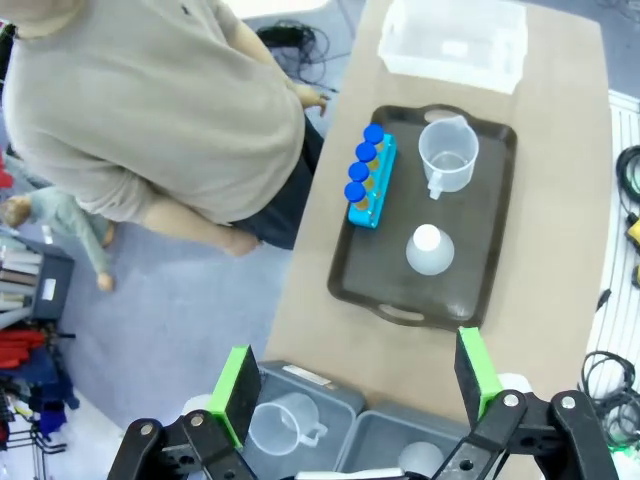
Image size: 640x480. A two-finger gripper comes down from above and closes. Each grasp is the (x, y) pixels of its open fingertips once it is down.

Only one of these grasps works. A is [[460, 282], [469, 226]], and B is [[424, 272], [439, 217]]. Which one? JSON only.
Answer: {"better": "B", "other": "misses"}

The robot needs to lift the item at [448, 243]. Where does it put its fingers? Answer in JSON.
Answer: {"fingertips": [[398, 246], [454, 235]]}

